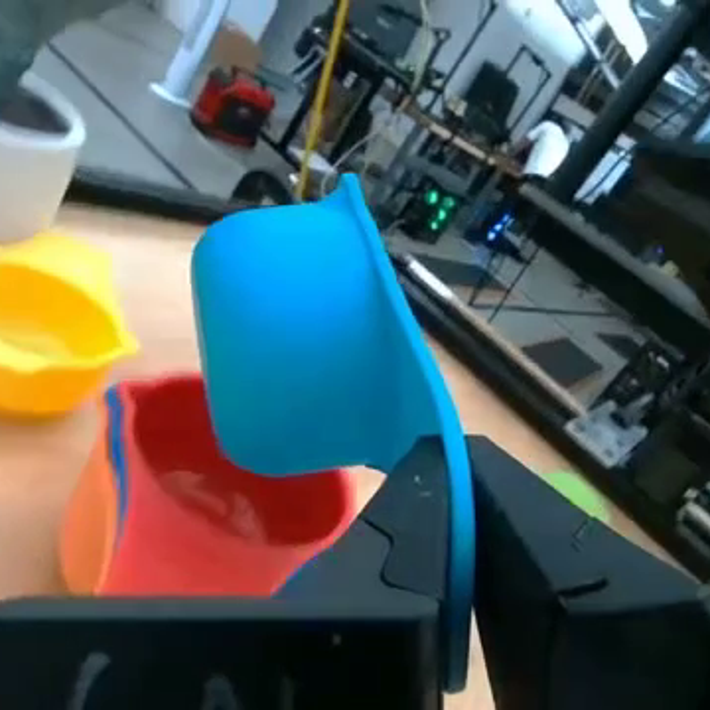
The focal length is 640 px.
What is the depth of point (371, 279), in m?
0.119
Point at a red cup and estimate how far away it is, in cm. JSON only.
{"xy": [223, 501], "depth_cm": 23.0}
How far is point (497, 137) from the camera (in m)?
4.154
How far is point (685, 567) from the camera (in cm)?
50.5
